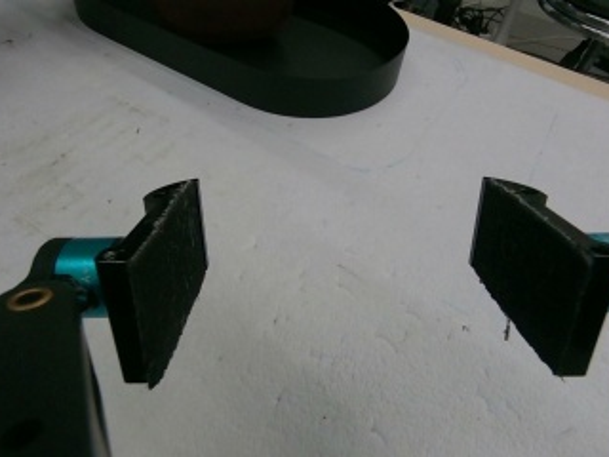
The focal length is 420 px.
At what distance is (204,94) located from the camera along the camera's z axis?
28.5 cm

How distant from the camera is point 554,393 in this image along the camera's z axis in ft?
0.557

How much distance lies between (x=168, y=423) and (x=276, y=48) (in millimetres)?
284

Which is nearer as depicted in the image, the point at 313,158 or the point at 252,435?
the point at 252,435

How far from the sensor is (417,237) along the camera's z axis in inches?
8.58

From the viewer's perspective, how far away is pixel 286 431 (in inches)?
6.05

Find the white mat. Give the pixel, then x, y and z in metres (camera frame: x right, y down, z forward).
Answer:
(332, 379), at (0.011, 0.061, 0.167)

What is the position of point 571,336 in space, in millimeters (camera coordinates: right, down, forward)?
(50, 20, 76)

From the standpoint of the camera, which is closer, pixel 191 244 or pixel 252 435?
pixel 191 244

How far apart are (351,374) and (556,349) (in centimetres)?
10.1

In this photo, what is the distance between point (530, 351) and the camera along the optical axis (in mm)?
181

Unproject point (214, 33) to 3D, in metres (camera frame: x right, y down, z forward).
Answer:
(-0.069, -0.149, 0.315)

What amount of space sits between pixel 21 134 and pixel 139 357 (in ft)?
0.761

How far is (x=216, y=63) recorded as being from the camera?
27.2 centimetres

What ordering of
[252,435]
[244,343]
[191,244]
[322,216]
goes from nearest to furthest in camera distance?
[191,244], [252,435], [244,343], [322,216]

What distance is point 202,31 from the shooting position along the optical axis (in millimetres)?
313

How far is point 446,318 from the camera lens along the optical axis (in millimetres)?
188

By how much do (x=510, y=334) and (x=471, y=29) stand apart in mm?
1926
